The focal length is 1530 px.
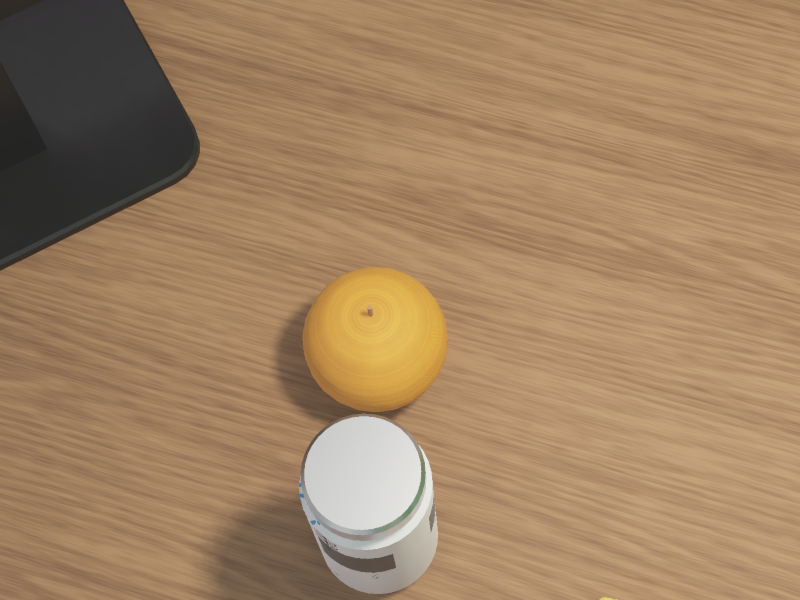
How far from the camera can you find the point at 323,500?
27.38 inches

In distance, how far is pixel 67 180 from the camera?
0.90m

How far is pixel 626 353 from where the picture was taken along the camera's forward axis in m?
0.85

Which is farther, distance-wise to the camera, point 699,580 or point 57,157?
point 57,157

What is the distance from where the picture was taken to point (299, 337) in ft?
2.83

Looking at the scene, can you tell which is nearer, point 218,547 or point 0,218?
point 218,547

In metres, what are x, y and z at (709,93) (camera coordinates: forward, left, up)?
(0.908, -0.183, 0.122)

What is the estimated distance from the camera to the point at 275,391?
85.0 centimetres

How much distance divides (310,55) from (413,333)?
8.93 inches

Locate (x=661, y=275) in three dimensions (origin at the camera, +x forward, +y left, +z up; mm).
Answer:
(865, -147, 14)

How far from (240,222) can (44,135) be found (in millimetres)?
130

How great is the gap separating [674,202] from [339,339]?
22.4cm

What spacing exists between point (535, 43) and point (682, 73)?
90mm

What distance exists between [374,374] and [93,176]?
0.745ft

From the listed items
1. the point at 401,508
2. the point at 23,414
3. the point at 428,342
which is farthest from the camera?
the point at 23,414

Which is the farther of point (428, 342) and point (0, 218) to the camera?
point (0, 218)

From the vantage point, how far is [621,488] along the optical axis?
820 millimetres

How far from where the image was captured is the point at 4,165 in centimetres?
89.7

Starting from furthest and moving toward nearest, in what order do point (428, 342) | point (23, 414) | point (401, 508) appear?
point (23, 414), point (428, 342), point (401, 508)

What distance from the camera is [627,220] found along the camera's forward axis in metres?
0.88

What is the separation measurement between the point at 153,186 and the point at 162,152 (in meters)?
0.02

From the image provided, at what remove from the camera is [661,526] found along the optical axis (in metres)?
0.81

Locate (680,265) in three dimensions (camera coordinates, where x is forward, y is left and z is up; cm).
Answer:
(86.7, -15.9, 2.0)
